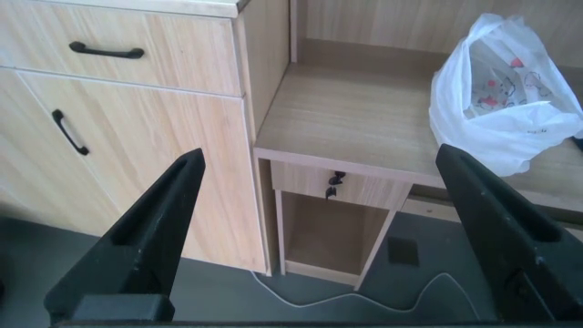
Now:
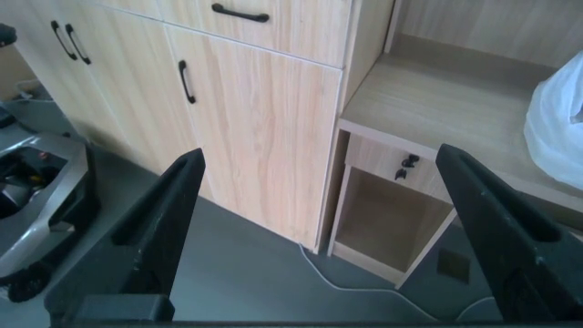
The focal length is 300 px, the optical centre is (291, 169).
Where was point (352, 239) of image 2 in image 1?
[302, 254]
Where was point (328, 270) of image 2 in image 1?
[285, 290]
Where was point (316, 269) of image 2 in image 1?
[273, 292]
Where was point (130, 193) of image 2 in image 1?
[43, 260]
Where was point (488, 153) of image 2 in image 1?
[409, 155]
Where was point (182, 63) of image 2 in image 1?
[57, 113]
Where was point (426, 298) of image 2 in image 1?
[385, 292]
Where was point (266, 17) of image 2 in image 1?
[140, 52]
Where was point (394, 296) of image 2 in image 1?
[356, 298]
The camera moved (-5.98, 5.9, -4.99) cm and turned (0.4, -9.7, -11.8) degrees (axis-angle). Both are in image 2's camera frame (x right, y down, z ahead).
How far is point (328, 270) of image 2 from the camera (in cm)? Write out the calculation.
Same point in image 1: (285, 290)
Lens distortion: small
With the camera's turn undone = (285, 290) rotated by (-0.4, 9.7, 11.8) degrees = (311, 294)
Disparity in y = 294 - 270 = 24 px
Pixels from centre = 294 - 169 = 125 px
Depth = (focal length * move down - pixels from centre * move ahead) / disparity = (300 * 5.9 - 125 * (-4.99)) / 24 = (1770 - (-623.75)) / 24 = 2393.75 / 24 = 99.7 cm
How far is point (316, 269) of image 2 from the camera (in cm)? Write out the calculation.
Same point in image 1: (273, 292)
Lens distortion: small
With the camera's turn undone = (273, 292) rotated by (-0.4, 9.7, 11.8) degrees = (299, 293)
Disparity in y = 293 - 269 = 24 px
Pixels from centre = 293 - 169 = 124 px
Depth = (focal length * move down - pixels from centre * move ahead) / disparity = (300 * 5.9 - 124 * (-4.99)) / 24 = (1770 - (-618.76)) / 24 = 2388.76 / 24 = 99.5 cm
